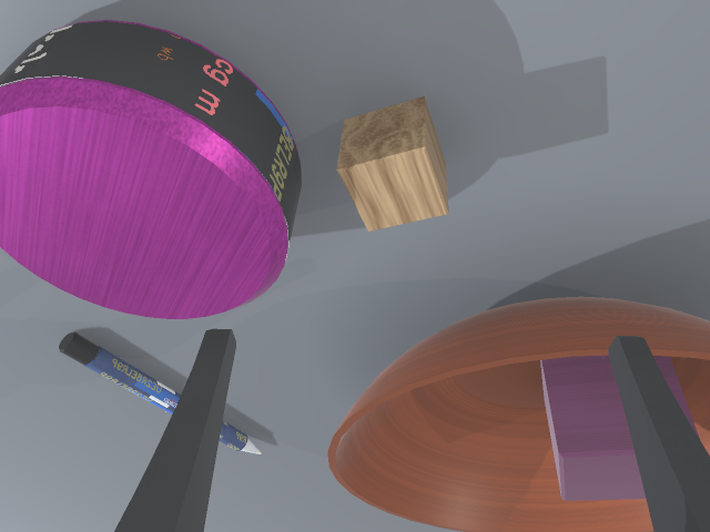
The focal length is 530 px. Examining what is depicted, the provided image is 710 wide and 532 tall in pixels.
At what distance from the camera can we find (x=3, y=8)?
5.19 inches

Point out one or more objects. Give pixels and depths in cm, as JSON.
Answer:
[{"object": "cube", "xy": [394, 165], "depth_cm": 13.0}, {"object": "bowl", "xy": [500, 432], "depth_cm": 27.3}, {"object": "can", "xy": [132, 171], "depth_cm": 12.3}, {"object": "block", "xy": [595, 427], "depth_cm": 18.5}, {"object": "pen", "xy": [140, 384], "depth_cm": 26.5}]

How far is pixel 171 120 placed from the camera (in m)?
0.11

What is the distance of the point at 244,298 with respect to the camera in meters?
0.16

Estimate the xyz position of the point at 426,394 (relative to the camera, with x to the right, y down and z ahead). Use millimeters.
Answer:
(34, 61, 250)

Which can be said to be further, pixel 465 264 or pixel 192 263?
pixel 465 264

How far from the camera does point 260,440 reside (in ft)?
1.08

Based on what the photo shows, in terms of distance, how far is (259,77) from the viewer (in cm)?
14.1

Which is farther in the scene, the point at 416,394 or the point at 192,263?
the point at 416,394

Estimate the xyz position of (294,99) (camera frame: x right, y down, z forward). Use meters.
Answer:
(-0.017, -0.046, 0.145)

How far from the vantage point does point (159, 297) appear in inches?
6.31

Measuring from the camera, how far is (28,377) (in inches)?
11.26

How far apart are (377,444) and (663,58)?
0.19 meters

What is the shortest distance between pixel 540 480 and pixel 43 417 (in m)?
0.29

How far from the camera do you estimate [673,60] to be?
0.13 m

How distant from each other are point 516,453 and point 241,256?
0.663ft

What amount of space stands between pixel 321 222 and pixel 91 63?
0.278ft

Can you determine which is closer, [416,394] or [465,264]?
[465,264]
